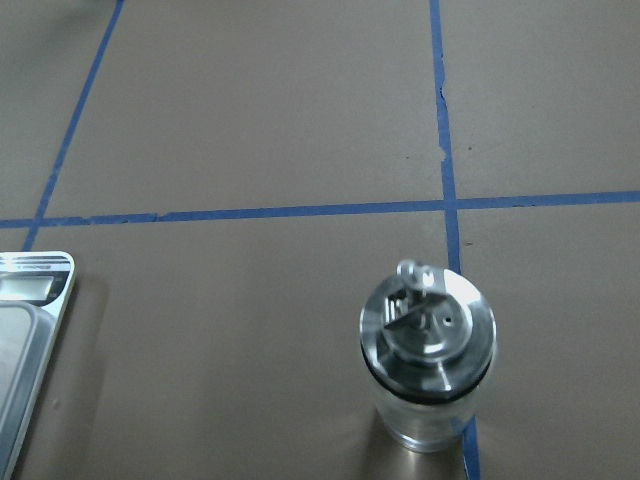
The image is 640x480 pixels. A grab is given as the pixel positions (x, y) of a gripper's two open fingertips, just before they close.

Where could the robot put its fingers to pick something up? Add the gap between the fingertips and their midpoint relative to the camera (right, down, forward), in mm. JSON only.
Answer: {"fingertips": [[334, 336], [516, 375]], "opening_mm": 80, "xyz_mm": [45, 52, 207]}

